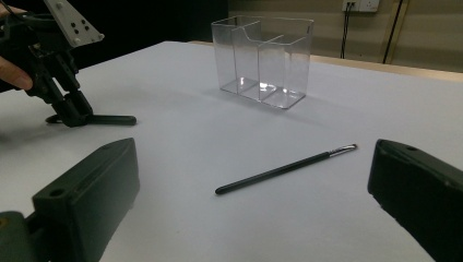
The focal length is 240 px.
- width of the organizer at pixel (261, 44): 13 cm.
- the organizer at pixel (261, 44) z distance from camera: 28 cm.
